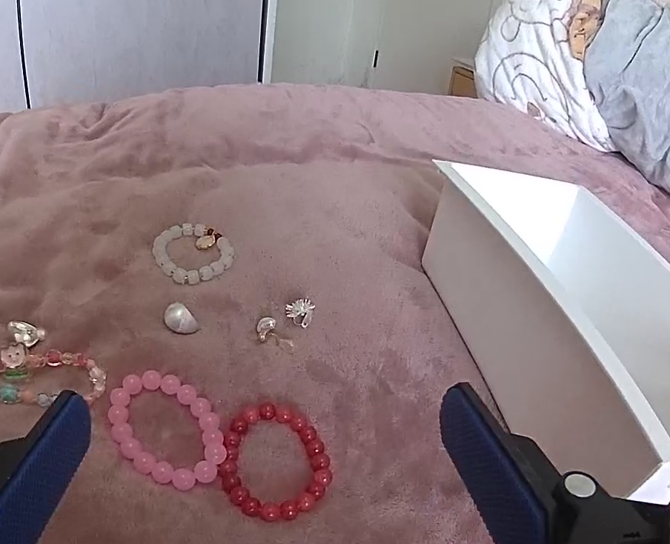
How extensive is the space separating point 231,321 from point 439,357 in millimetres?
148

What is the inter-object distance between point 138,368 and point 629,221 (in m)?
0.678

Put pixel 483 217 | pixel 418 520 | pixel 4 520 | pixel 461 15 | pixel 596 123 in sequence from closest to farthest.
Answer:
pixel 4 520 < pixel 418 520 < pixel 483 217 < pixel 596 123 < pixel 461 15

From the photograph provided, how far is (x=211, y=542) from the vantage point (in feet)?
0.609

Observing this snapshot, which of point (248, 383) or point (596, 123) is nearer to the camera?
point (248, 383)

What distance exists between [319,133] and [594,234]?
13.14 inches

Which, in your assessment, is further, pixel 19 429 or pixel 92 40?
pixel 92 40

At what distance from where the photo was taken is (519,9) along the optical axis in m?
0.825

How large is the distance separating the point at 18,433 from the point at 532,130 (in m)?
0.872

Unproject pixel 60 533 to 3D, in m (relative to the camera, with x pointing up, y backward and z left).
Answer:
(-0.129, -0.164, 0.127)

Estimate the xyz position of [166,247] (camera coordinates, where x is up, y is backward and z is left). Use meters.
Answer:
(0.019, -0.341, 0.132)

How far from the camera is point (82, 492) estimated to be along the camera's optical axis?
18.6 centimetres

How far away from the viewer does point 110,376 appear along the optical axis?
248 millimetres

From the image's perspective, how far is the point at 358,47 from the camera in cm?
243.7

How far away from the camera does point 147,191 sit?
38.5 cm

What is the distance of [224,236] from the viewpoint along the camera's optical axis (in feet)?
1.200

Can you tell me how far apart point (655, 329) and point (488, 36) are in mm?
822

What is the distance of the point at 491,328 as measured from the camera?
0.299 meters

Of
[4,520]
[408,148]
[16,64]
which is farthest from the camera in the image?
[16,64]

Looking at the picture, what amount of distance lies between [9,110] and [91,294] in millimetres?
1509

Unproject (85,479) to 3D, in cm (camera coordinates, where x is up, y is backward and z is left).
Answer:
(-11.0, -19.2, 12.5)

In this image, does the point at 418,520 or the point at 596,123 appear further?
the point at 596,123

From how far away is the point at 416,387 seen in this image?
28.8 cm
